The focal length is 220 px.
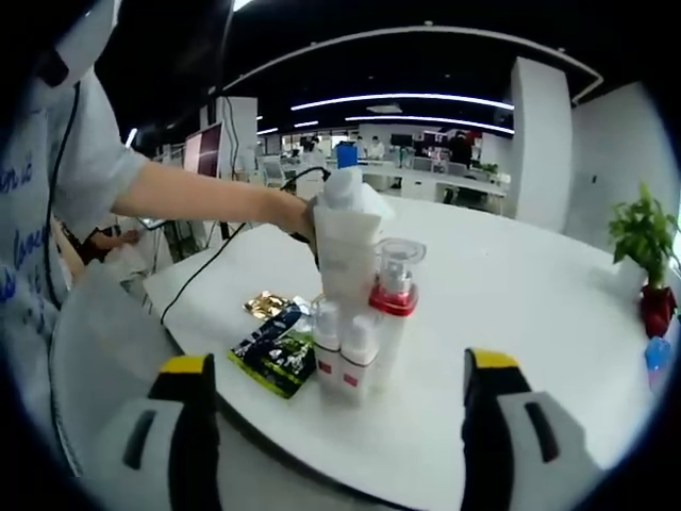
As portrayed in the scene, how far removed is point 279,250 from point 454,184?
2.27 m

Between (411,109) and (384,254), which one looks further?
(411,109)

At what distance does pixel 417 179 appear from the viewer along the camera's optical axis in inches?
88.08

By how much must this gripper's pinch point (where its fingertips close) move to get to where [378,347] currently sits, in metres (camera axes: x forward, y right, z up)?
(0.043, 0.021, -0.022)

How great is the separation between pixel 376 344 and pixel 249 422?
0.528 feet

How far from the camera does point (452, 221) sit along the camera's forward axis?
770mm

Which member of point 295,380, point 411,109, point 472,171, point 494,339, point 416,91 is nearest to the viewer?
point 295,380

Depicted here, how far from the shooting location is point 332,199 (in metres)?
0.22

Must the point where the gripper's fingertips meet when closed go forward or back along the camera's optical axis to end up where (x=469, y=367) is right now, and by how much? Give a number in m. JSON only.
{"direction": "back", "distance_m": 0.048}

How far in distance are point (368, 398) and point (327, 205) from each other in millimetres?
211

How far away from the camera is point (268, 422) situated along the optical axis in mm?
173

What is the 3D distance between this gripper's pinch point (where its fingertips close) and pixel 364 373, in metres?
0.06

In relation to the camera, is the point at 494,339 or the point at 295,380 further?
the point at 494,339

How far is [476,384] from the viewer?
6.7 cm

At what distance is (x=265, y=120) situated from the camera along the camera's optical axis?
4.67m

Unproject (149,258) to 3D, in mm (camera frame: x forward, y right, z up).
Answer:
(1276, -1476, -35)

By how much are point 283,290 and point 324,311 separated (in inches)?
9.69

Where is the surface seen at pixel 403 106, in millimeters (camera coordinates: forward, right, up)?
(4378, 1557, 3532)

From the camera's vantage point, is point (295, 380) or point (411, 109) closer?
point (295, 380)

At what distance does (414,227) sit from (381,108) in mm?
5070

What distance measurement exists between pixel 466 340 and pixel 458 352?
0.03 m

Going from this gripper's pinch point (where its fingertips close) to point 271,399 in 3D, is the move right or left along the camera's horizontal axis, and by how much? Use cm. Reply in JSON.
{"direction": "left", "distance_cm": 8.5}

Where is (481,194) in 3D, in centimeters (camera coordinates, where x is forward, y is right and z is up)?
(251.8, 193.5, 80.8)

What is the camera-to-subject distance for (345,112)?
15.595ft

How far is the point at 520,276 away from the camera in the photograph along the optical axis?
0.41 m

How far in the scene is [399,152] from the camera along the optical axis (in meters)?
4.49

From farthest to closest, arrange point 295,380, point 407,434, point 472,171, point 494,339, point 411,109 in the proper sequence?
point 411,109 > point 472,171 > point 494,339 > point 295,380 > point 407,434
